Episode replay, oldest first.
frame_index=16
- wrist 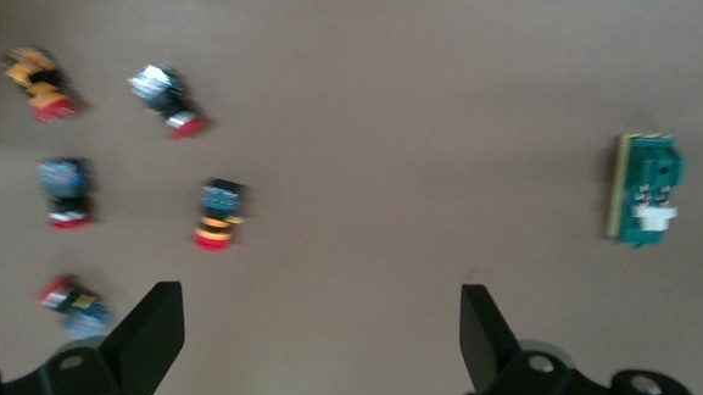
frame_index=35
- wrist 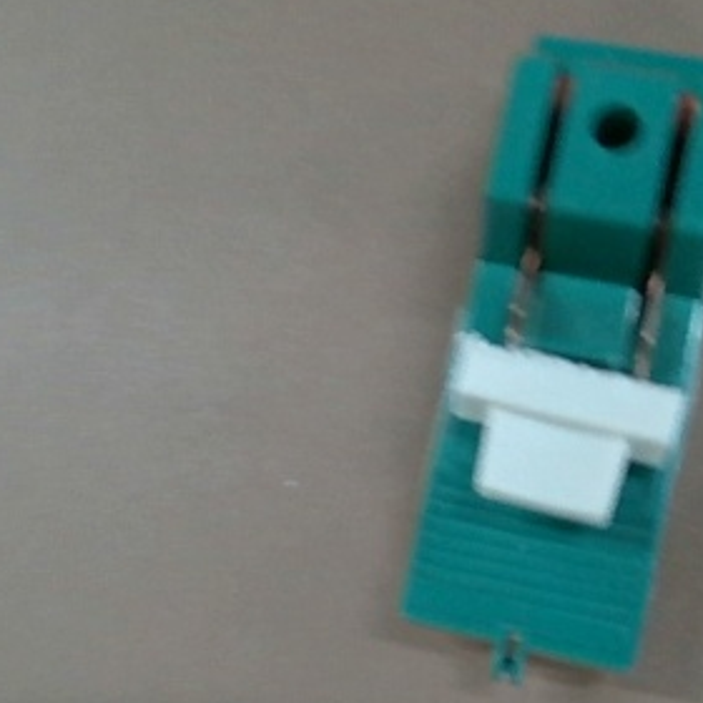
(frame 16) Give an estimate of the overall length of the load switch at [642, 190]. 12.6 cm
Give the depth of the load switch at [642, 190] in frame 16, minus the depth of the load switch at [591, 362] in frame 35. 32.1 cm
